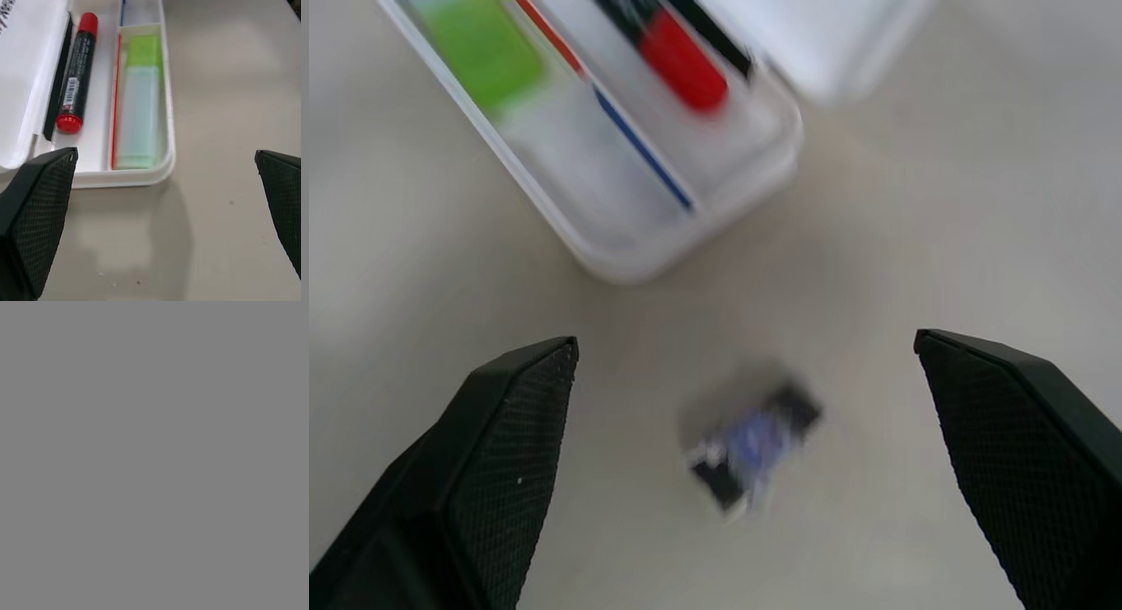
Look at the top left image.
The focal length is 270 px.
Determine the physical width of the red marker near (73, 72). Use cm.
Best guess: 1.6 centimetres.
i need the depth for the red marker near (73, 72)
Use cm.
Roughly 20.1 centimetres from the viewpoint.
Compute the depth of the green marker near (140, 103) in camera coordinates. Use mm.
The camera is 187 millimetres from the green marker near (140, 103).
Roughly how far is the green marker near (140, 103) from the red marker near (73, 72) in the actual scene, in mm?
About 59 millimetres.
